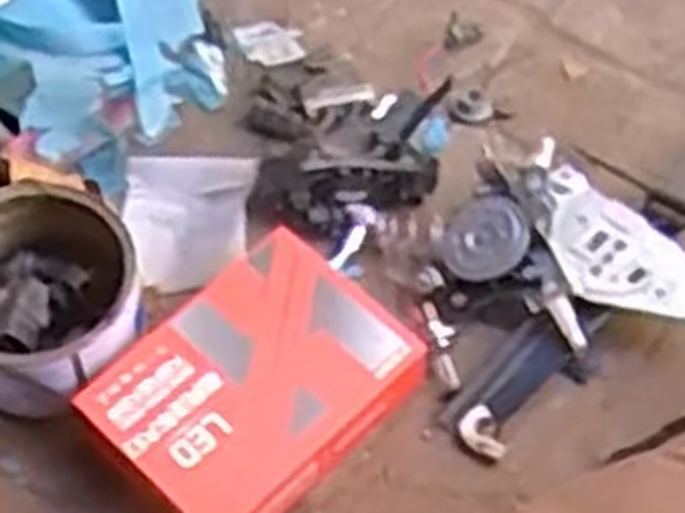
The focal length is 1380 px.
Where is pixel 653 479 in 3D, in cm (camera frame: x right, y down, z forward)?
(18.1, 13.0, 81.8)

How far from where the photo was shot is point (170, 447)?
94.7 centimetres

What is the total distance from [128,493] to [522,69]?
1.657 ft

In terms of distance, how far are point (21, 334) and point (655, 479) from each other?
46.0 cm

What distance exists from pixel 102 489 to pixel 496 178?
0.380m

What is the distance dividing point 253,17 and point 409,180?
10.10 inches

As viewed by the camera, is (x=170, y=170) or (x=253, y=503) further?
(x=170, y=170)

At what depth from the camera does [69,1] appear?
1168 mm

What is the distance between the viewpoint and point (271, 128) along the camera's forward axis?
44.98 inches

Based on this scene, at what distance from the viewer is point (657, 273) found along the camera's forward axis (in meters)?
1.037

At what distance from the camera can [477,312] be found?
105.4cm

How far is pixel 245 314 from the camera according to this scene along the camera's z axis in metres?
1.010

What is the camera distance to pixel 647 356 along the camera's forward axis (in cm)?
103.9

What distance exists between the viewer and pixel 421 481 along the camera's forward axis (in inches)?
39.30

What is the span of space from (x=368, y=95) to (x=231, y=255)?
18.6cm

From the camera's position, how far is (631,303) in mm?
1032

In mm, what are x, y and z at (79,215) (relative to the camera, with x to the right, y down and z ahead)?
(-200, -32, 1044)

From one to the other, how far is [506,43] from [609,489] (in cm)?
52.1

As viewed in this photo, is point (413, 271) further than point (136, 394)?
Yes

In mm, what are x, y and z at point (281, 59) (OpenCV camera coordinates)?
(-53, -171, 1195)
